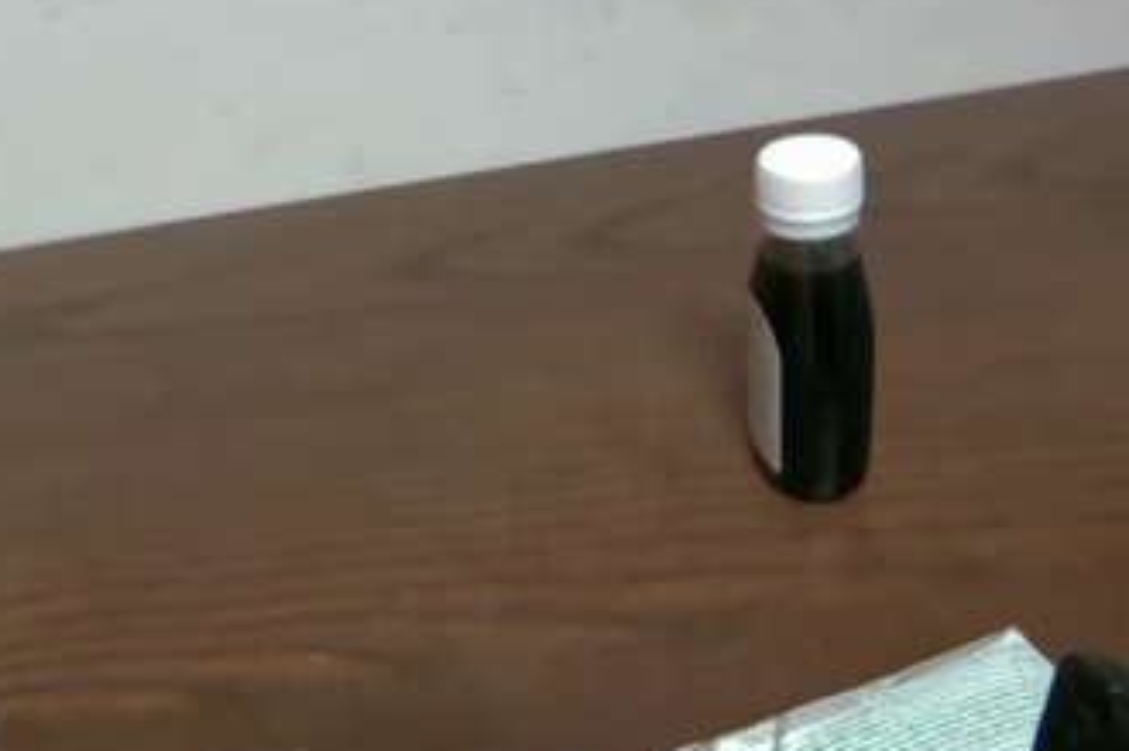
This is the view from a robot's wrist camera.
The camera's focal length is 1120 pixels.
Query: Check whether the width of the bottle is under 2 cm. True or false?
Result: False.
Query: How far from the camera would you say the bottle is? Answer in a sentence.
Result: Looking through the camera, the bottle is about 33.0 cm away.
